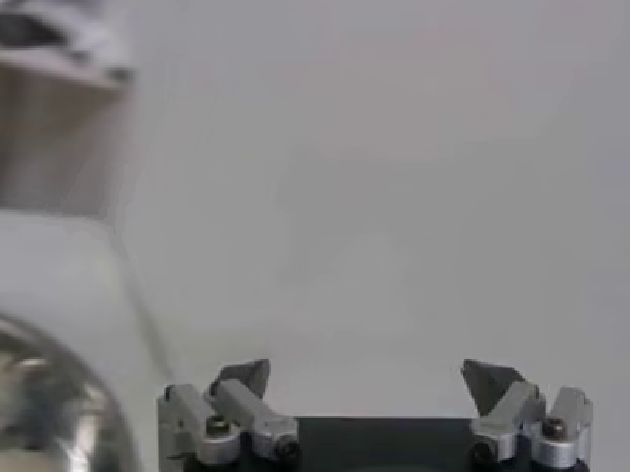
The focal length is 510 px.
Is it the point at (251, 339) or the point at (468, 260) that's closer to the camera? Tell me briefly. The point at (468, 260) is the nearer one.
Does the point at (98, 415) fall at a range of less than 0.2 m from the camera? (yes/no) No
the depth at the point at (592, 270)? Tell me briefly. Around 0.278 m.
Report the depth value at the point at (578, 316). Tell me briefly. About 0.281 m.
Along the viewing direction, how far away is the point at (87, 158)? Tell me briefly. About 0.965 m from the camera.
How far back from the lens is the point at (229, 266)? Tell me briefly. The depth is 0.581 m.
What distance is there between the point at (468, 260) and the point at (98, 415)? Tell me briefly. Roughly 0.276 m in a straight line.
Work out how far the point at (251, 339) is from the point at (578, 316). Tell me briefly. Around 0.341 m, point to point.
